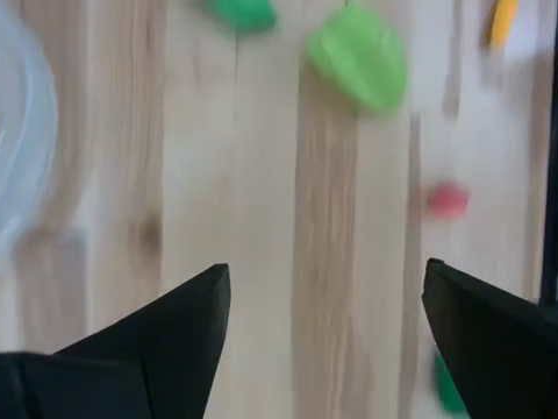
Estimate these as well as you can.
From where the picture was taken, pixel (469, 389) is about 0.082 meters away.
The estimated distance from pixel (94, 255) to pixel (471, 56) is 0.313 meters.
Pixel (85, 116) lies at roughly 0.227 meters from the camera.
Measured from the camera, pixel (463, 183) is 0.300 meters away.
Pixel (94, 255) is at a depth of 0.232 meters.
The Euclidean distance from pixel (463, 183) to pixel (415, 257) measures 0.073 meters.
A straight line from pixel (335, 384) to pixel (469, 389) would be 0.216 meters long.
